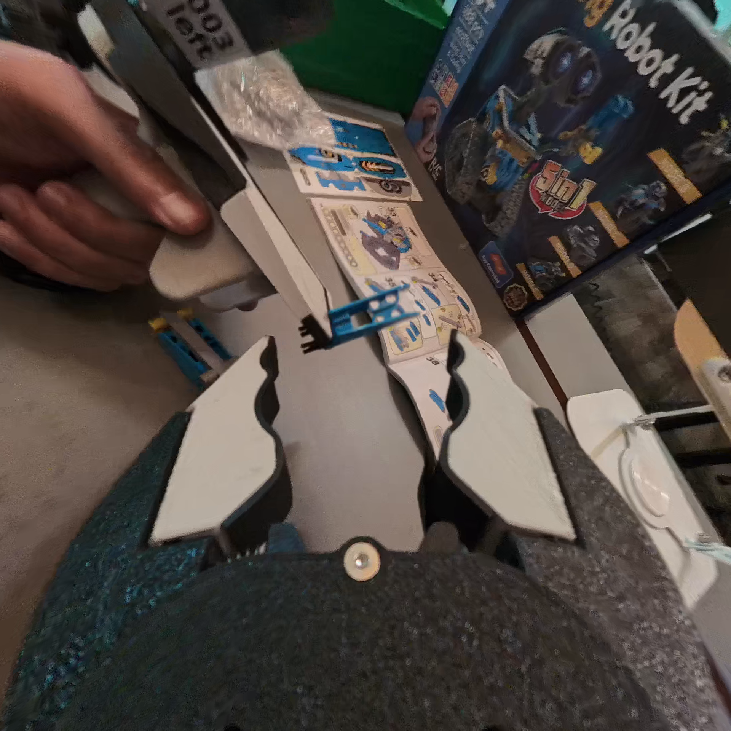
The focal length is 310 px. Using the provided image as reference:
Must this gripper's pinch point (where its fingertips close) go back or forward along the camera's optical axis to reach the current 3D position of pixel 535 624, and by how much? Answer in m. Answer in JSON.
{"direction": "back", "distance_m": 0.108}

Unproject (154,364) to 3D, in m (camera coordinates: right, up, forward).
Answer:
(-0.128, 0.001, 0.185)

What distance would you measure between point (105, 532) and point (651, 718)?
8.8cm

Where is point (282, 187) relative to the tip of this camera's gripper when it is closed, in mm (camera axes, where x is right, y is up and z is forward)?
(-78, 154, 139)

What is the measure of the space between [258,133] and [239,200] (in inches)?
8.57

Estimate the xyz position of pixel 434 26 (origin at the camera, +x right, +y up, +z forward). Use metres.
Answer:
(0.079, 0.392, 0.354)

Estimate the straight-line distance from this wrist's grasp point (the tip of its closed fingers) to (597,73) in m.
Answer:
0.304

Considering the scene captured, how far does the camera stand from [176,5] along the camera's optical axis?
0.438 feet

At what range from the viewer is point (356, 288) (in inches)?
10.67

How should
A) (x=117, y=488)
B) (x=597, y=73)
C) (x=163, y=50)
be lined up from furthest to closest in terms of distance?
(x=597, y=73) → (x=163, y=50) → (x=117, y=488)

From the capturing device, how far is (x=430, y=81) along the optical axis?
0.380 meters

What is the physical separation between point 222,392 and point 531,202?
35.7 centimetres

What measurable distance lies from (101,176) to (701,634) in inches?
23.64

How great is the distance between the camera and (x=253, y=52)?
158mm

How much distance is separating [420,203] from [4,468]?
1.385 ft

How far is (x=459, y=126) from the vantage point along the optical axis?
1.187 ft

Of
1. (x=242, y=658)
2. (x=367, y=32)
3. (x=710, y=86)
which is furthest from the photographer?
(x=367, y=32)

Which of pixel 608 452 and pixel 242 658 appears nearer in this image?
pixel 242 658

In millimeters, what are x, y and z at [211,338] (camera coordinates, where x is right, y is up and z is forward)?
(-95, 17, 189)

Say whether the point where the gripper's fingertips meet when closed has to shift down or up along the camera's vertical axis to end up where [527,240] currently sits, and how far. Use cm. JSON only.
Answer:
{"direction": "up", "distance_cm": 12.0}

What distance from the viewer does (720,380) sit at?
0.228 m

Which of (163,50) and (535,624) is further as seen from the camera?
(163,50)

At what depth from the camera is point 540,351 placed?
0.376 meters

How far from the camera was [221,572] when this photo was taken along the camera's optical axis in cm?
5.0

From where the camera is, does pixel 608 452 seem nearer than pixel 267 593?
No

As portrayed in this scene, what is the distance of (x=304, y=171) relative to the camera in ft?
1.024

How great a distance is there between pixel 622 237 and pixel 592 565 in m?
0.311
